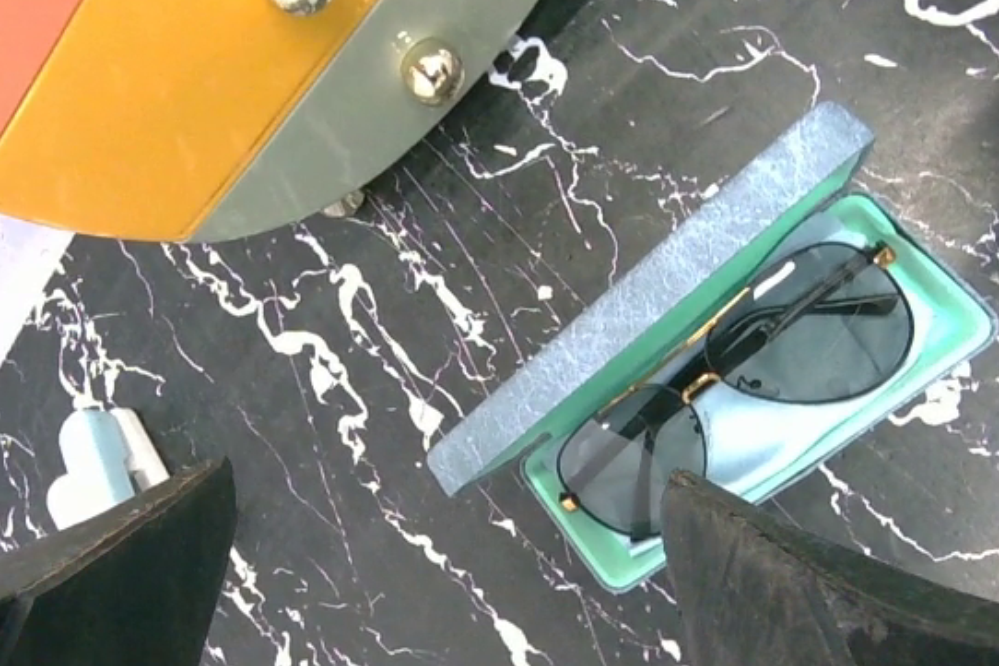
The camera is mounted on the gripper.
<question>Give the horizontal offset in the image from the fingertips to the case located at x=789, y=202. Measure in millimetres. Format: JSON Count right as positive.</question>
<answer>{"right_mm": 90}</answer>
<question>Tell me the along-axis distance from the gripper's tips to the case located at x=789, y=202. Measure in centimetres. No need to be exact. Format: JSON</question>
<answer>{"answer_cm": 8}</answer>
